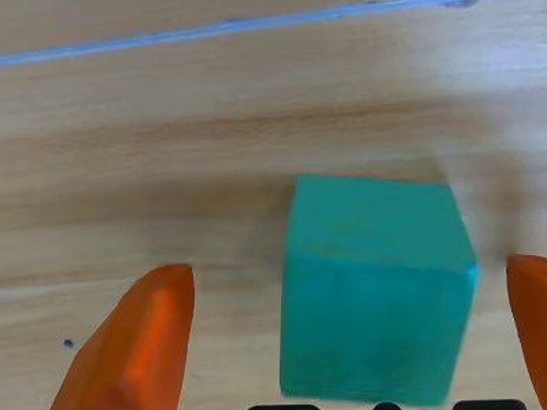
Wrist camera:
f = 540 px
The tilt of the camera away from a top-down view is 28 degrees.
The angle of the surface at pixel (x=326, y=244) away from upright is 3 degrees.
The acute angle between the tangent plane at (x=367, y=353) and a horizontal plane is 1 degree.
